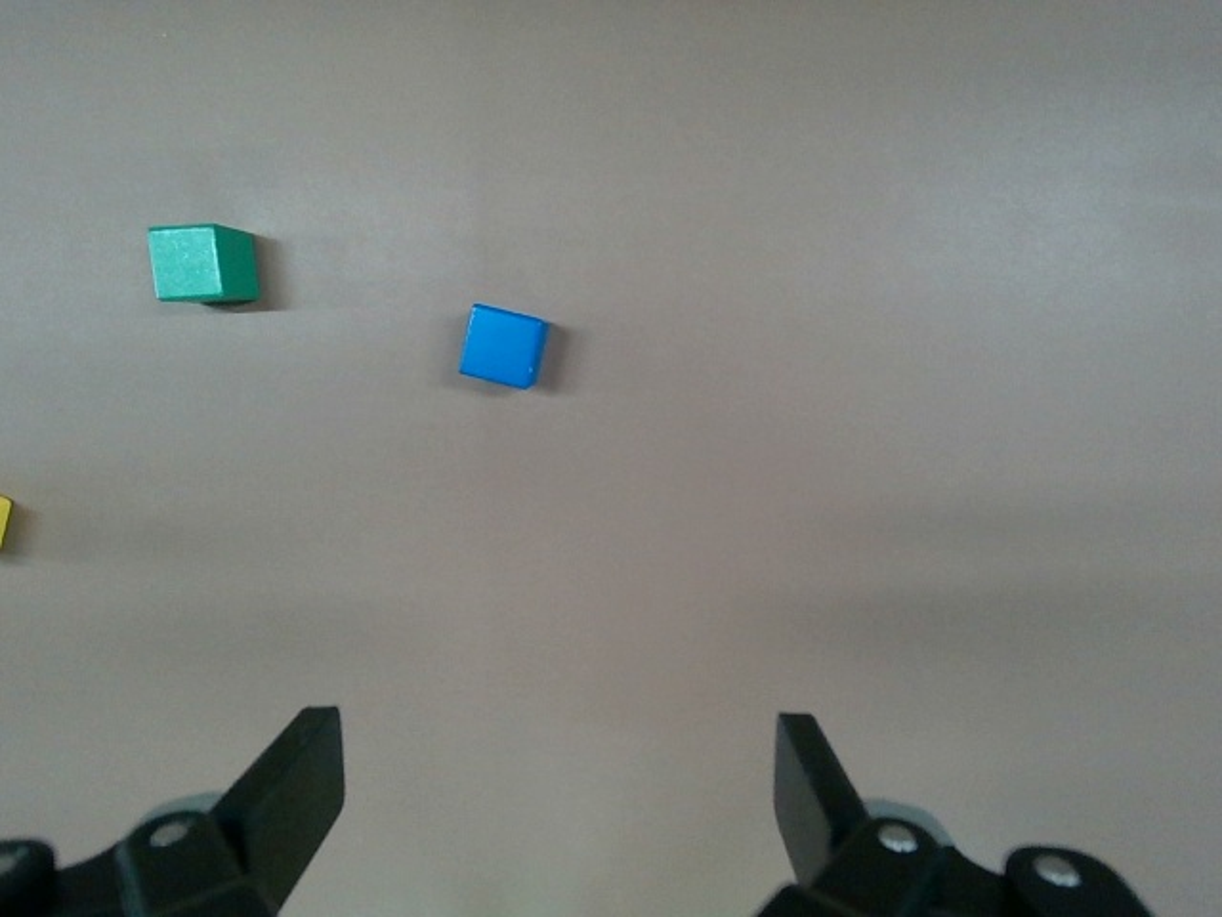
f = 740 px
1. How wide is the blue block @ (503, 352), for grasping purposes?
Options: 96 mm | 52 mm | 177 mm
52 mm
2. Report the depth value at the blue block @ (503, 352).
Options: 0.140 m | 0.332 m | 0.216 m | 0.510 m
0.510 m
